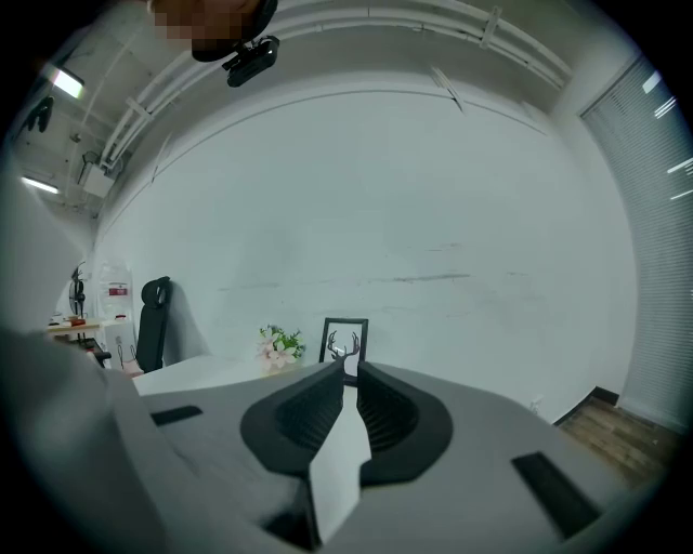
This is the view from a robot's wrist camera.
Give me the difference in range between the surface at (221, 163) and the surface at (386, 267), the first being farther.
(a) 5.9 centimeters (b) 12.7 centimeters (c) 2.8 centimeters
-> b
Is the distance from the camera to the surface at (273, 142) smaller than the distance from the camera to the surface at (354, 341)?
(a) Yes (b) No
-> b
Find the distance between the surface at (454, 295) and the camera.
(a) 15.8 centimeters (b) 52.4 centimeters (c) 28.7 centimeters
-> b
